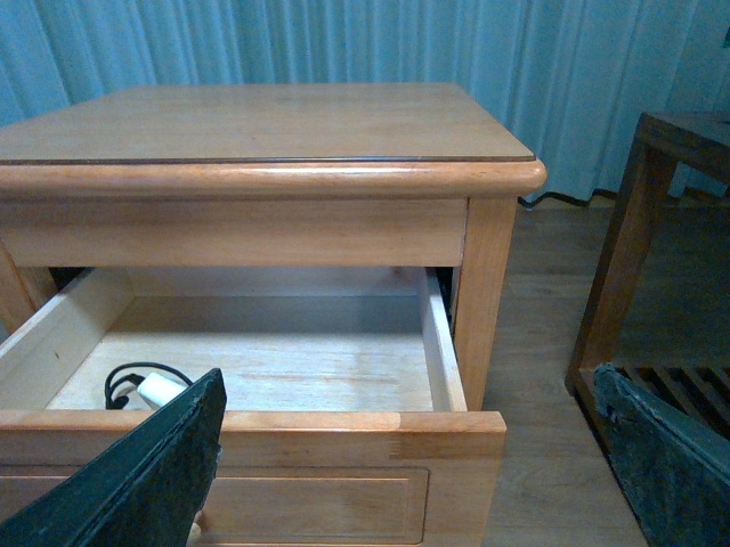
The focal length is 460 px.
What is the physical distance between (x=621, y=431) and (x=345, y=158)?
10.47 inches

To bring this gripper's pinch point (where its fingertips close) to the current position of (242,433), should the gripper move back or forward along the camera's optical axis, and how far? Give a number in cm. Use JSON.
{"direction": "forward", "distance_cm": 13.5}

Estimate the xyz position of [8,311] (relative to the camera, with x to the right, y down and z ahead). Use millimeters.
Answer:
(-319, 29, 401)

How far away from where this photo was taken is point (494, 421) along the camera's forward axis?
23.7 cm

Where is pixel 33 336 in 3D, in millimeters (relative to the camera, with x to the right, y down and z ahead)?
(-273, 47, 369)

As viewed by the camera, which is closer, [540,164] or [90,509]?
[90,509]

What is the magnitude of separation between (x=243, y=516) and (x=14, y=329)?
30.2cm

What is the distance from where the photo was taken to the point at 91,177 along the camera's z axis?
0.317m

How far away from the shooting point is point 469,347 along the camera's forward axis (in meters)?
0.417

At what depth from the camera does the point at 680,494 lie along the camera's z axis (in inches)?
3.00

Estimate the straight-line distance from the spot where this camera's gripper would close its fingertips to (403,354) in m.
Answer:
0.340

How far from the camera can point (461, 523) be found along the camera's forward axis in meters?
0.274

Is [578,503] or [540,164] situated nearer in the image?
[540,164]

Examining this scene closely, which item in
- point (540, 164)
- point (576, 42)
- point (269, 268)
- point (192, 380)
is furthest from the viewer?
point (576, 42)

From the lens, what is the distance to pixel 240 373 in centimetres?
42.0

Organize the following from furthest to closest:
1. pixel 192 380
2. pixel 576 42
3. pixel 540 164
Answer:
pixel 576 42 → pixel 192 380 → pixel 540 164

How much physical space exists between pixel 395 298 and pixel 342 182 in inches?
8.82

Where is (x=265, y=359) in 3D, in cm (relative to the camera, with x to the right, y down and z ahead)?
(-9.6, 7.7, 43.4)

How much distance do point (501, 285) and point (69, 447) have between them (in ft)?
1.043

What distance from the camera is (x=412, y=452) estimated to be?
0.241 metres

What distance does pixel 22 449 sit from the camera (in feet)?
0.811

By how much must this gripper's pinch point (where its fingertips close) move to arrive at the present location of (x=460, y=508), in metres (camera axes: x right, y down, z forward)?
(0.048, 0.113, 0.166)

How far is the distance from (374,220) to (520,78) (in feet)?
3.965

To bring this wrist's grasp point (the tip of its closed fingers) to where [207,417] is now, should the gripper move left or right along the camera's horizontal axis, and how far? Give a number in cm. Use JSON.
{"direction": "left", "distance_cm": 3.9}

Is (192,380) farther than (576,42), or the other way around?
(576,42)

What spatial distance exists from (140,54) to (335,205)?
122.0 centimetres

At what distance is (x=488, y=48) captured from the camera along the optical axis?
50.38 inches
